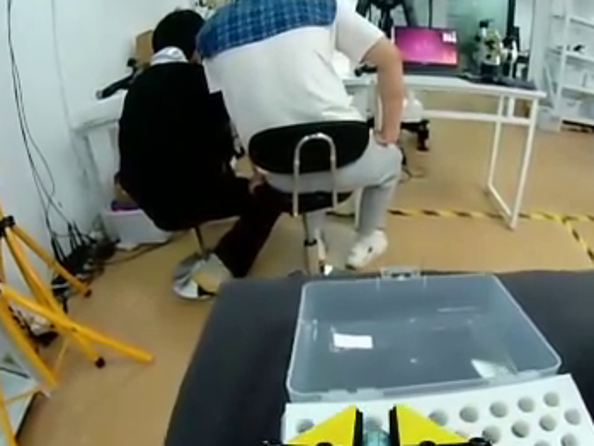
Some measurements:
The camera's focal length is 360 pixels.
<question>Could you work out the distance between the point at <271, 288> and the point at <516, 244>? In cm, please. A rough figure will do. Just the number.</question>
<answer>163</answer>
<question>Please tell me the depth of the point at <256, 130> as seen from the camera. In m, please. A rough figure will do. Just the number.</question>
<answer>0.91</answer>
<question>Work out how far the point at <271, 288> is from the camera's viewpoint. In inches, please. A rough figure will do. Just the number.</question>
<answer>12</answer>
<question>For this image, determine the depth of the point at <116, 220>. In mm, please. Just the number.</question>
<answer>1866</answer>
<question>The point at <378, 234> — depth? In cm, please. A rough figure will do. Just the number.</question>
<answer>159</answer>
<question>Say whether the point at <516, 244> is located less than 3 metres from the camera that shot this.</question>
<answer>yes</answer>
